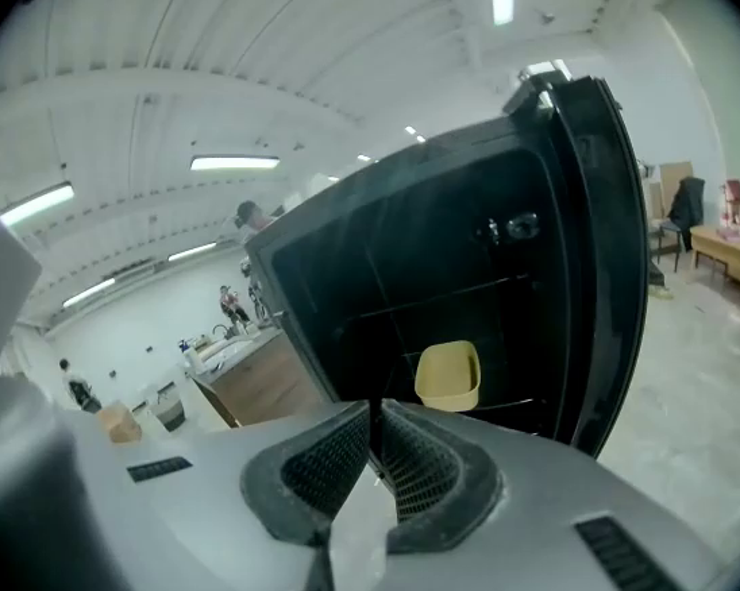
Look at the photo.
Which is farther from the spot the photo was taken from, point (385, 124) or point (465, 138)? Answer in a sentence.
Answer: Of point (385, 124) and point (465, 138), the one farther from the camera is point (385, 124).
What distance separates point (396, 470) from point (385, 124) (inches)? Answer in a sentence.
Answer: The 3D distance between point (396, 470) and point (385, 124) comes to 146.5 in.
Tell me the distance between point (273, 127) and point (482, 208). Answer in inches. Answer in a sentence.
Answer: Measured point to point, point (273, 127) and point (482, 208) are 117.3 in apart.
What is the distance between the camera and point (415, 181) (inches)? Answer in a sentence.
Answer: Measured from the camera, point (415, 181) is 6.7 in away.
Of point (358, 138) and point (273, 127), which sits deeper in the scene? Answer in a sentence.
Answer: Checking point (358, 138) against point (273, 127), the farther from the camera turns out to be point (358, 138).
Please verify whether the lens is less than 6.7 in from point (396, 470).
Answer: Yes.
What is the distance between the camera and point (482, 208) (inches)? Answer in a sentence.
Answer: In camera coordinates, point (482, 208) has a depth of 8.0 in.
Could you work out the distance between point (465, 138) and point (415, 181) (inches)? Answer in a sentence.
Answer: A string stretched from point (465, 138) to point (415, 181) would measure 2.4 in.
